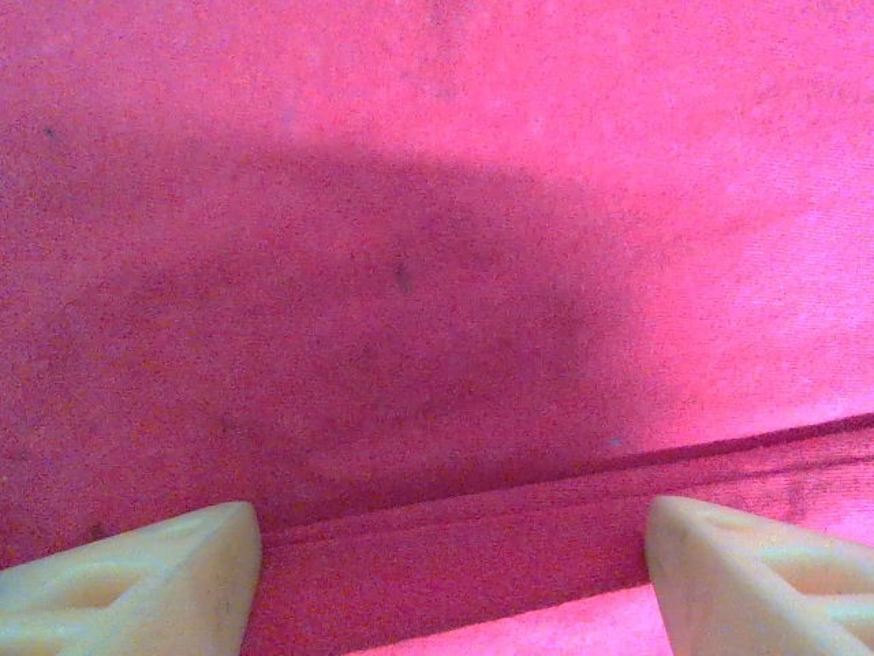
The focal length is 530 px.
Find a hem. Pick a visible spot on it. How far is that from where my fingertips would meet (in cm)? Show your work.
Where the fingertips would meet: pixel (451, 523), depth: about 9.4 cm
Hem: pixel (548, 526), depth: about 10.1 cm
Forward = object depth - fingertip depth = 10.1 - 9.4 = 0.7 cm
Right of the fingertips: about 1.9 cm
Down from the fingertips: about 0.3 cm
Distance = sqrt(forward^2 + right^2 + down^2) = sqrt(0.7^2 + 1.9^2 + 0.3^2) = 2.0 cm
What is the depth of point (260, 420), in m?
0.094
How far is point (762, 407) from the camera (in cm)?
11.0
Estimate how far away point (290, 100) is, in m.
0.088
